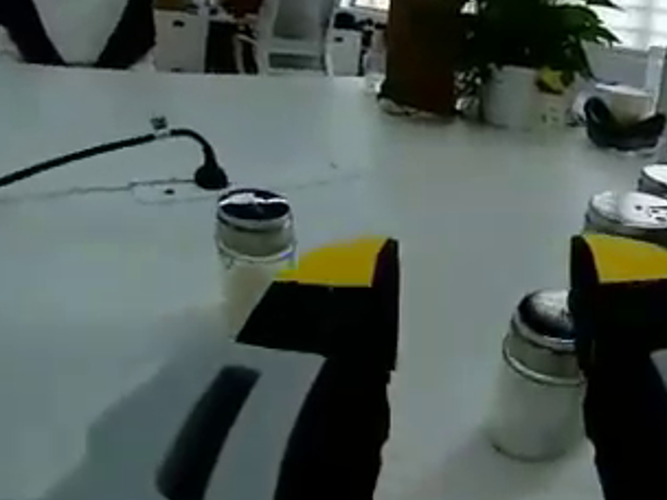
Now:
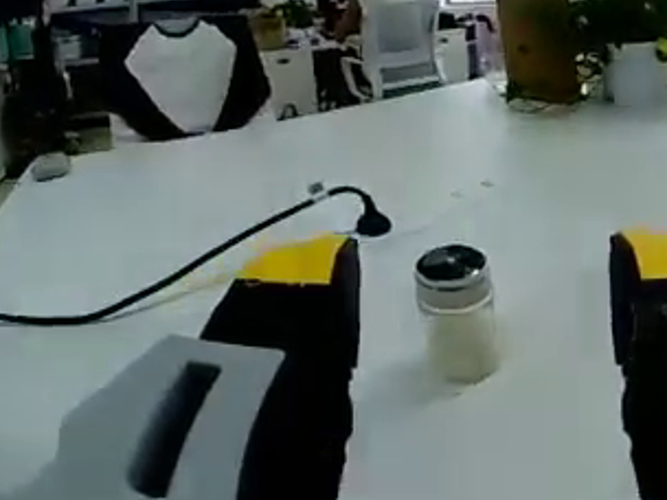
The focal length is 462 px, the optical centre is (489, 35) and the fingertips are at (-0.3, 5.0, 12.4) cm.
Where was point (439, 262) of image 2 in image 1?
[244, 202]
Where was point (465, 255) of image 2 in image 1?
[270, 202]
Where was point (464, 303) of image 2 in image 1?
[261, 251]
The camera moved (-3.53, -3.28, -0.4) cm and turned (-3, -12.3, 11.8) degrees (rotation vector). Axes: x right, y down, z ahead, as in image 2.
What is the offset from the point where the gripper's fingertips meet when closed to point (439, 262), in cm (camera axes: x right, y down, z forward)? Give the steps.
Same point in image 1: (244, 202)
Lens distortion: too large to triangulate
Depth by eye ≈ 24.6 cm
Right of the camera ≈ -2.9 cm
Down from the camera ≈ 13.2 cm
From the fingertips = (right, down, depth) − fingertips = (-2.9, 13.2, 24.6) − (-0.3, 5.0, 12.4) = (-2.6, 8.2, 12.2) cm
Between the fingers? no
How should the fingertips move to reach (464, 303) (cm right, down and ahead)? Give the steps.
Same point in image 1: (261, 251)
Lens distortion: significant, but it mostly cancels in the depth
With the camera's turn undone = (261, 251) rotated by (3, 12.3, -11.8) degrees = (418, 238)
Shift in y = 238 − 303 = -65 px
Pixels from centre = 238 − 35 = 203 px
Depth = (focal length × move down − pixels from centre × move ahead) / shift = (462 × (-3.28) − 203 × (-0.4)) / (-65) = (-1515.36 − (-81.2)) / (-65) = -1434.16 / (-65) = 22.1 cm
Right of the camera ≈ -1.4 cm
Down from the camera ≈ 14.6 cm
From the fingertips = (right, down, depth) − fingertips = (-1.4, 14.6, 22.1) − (-0.3, 5.0, 12.4) = (-1.1, 9.6, 9.7) cm
Between the fingers? no
